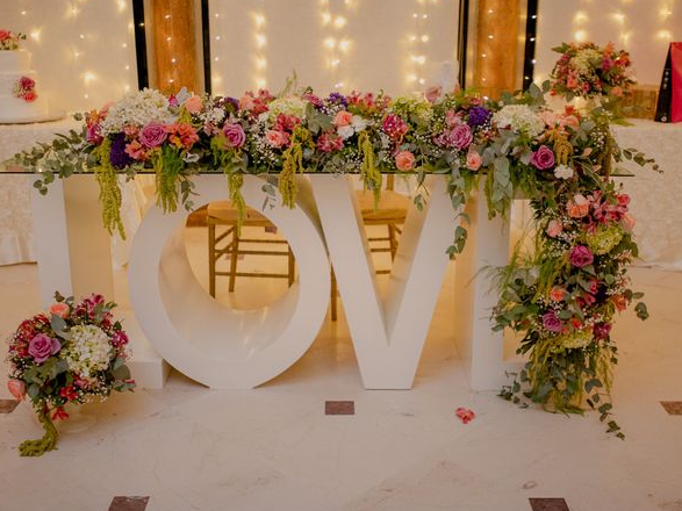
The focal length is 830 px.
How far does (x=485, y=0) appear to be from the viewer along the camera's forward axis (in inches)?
224

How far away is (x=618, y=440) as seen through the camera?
299cm

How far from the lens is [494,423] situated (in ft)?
10.2

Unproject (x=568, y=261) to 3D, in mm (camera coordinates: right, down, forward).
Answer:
(807, 23, 2946)

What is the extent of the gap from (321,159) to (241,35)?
312cm

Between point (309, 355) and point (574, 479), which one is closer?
point (574, 479)

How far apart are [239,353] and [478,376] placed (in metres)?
0.98

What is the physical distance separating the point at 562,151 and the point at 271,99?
1.13m

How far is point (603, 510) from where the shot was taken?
258 centimetres

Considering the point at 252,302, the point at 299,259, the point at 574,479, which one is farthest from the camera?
the point at 252,302

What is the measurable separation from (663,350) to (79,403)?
8.36 feet

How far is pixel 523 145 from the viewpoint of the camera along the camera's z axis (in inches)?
115

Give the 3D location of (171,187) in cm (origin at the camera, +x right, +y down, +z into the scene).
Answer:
(-61, -24, 297)

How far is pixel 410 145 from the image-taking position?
3.02 m

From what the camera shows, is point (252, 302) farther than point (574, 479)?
Yes

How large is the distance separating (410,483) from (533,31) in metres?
3.86

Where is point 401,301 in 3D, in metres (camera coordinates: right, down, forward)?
(0.24, 0.18, 3.33)

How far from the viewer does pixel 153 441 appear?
9.85 ft

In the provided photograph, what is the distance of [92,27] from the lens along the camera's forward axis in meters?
5.61

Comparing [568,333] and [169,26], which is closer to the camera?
[568,333]

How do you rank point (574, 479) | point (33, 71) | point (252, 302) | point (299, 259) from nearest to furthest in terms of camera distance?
point (574, 479)
point (299, 259)
point (252, 302)
point (33, 71)

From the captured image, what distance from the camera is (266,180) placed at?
3137mm

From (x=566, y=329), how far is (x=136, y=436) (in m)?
1.61
